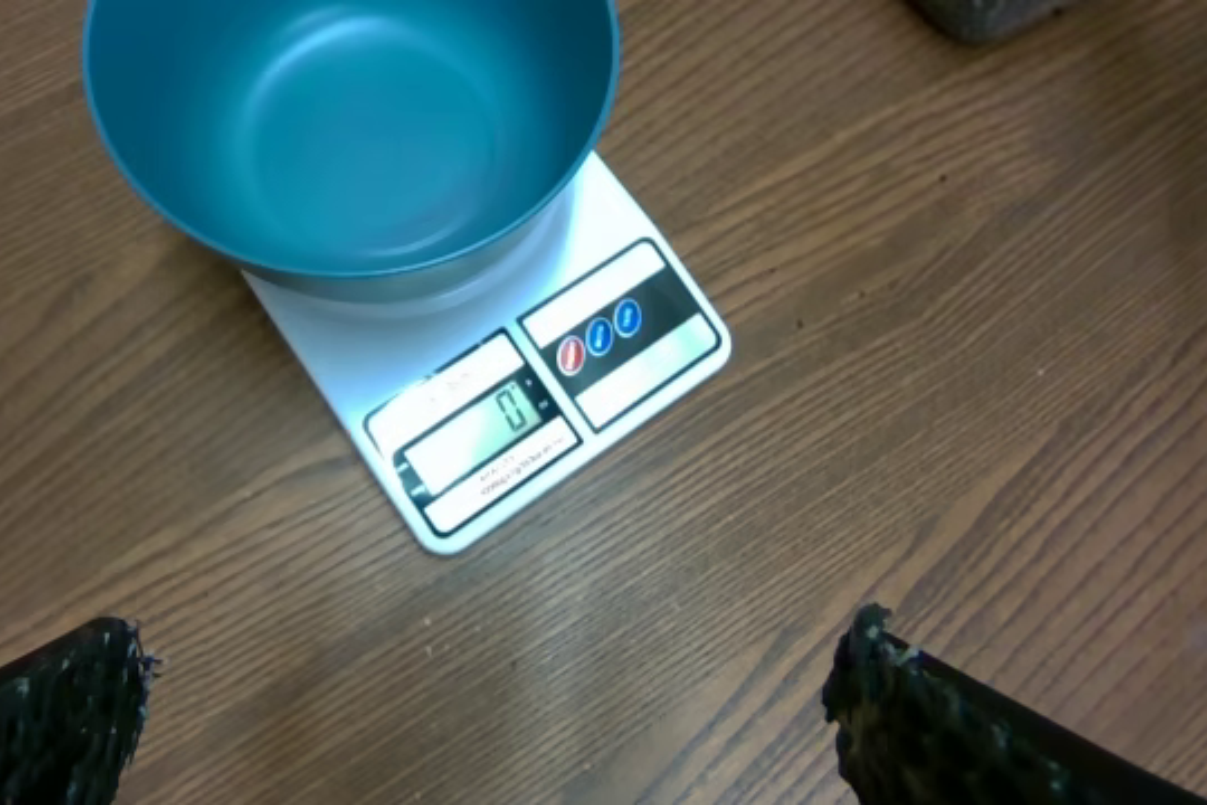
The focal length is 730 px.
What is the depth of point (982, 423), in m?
0.311
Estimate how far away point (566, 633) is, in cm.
28.2
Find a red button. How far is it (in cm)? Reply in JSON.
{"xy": [571, 349], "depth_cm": 29.1}
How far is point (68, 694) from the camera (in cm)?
8.1
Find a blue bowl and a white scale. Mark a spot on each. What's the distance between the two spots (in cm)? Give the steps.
Blue bowl: pixel (347, 135), depth ≈ 28.6 cm
White scale: pixel (486, 381), depth ≈ 28.5 cm
Difference in the image plane ≈ 11.1 cm
Depth difference = 28.6 - 28.5 = 0.1 cm
Total distance = √(difference in the image plane² + depth difference²) = √(11.1² + 0.1²) = 11.1 cm
